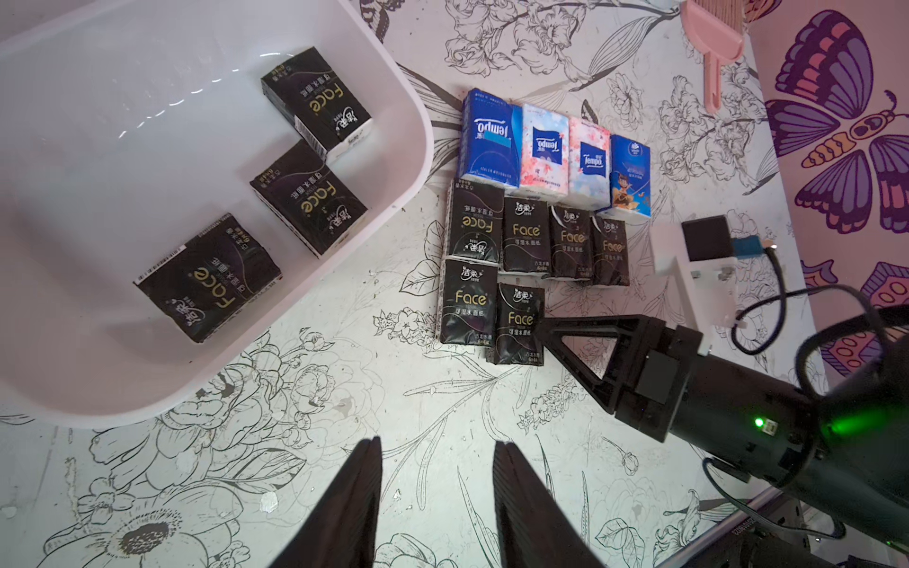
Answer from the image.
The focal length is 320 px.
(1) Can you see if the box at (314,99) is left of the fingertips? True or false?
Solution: True.
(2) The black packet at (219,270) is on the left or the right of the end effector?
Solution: left
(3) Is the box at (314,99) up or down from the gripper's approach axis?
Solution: up
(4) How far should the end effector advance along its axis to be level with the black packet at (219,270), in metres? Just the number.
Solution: 0.113
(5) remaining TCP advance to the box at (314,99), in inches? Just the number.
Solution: 7.5
